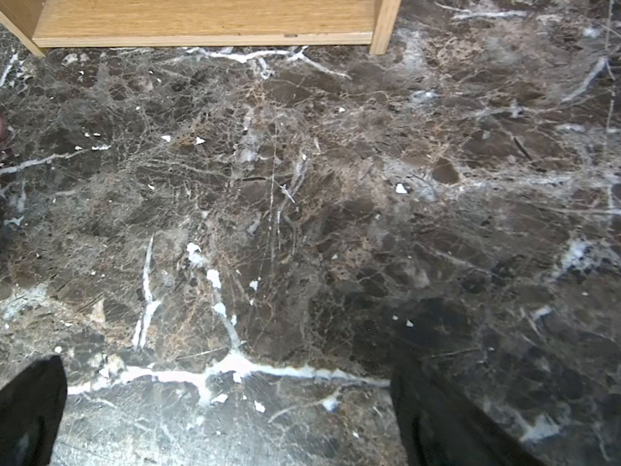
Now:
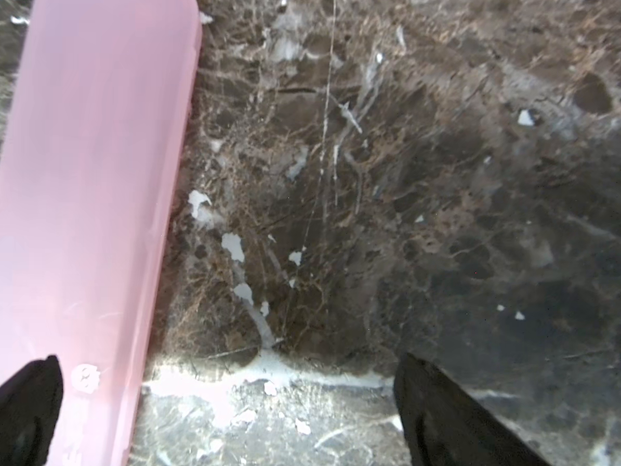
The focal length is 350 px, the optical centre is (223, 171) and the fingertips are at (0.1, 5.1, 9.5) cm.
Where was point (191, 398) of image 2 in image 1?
[184, 384]
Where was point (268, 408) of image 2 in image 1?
[236, 392]
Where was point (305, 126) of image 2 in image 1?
[259, 200]
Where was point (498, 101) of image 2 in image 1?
[381, 179]
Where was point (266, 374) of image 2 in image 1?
[234, 367]
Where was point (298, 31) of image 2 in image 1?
[254, 144]
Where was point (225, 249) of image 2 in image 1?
[209, 280]
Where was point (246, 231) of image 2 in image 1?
[222, 268]
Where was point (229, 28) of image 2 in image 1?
[214, 145]
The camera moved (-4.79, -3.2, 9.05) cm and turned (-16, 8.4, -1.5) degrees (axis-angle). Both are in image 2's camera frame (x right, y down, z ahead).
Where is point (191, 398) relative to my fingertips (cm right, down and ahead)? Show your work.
Match in image 1: (184, 384)
Lens distortion: small
Without the rotation = (184, 384) rotated by (16, -8.4, 1.5) degrees = (134, 269)
Parallax in y = 269 - 398 = -129 px
Pixels from centre = 269 - 171 = 98 px
Depth = (focal length × move down - pixels from centre × move ahead) / parallax = (350 × (-3.2) - 98 × 9.05) / (-129) = (-1120 - 886.9) / (-129) = -2006.9 / (-129) = 15.6 cm
Right of the camera ≈ -1.4 cm
Down from the camera ≈ 9.4 cm
Offset = (right, down, depth) - fingertips = (-1.4, 9.4, 15.6) - (0.1, 5.1, 9.5) = (-1.5, 4.3, 6.1) cm
Between the fingers? no
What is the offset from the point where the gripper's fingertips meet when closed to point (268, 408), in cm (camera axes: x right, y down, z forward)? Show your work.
Match in image 1: (236, 392)
Lens distortion: small
Without the rotation = (236, 392) rotated by (16, -8.4, 1.5) degrees = (182, 274)
Parallax in y = 274 - 408 = -134 px
Pixels from centre = 274 - 171 = 103 px
Depth = (focal length × move down - pixels from centre × move ahead) / parallax = (350 × (-3.2) - 103 × 9.05) / (-134) = (-1120 - 932.15) / (-134) = -2052.15 / (-134) = 15.3 cm
Right of the camera ≈ 2.0 cm
Down from the camera ≈ 9.6 cm
Offset = (right, down, depth) - fingertips = (2.0, 9.6, 15.3) - (0.1, 5.1, 9.5) = (1.9, 4.5, 5.8) cm
Between the fingers? no
